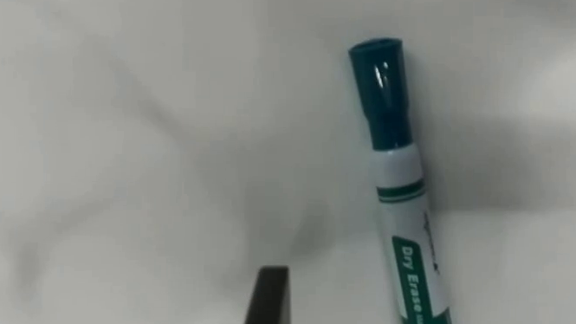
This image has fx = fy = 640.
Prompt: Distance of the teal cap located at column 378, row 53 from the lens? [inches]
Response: 8.2

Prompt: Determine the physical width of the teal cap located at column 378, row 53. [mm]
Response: 16

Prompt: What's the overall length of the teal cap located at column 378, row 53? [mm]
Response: 37

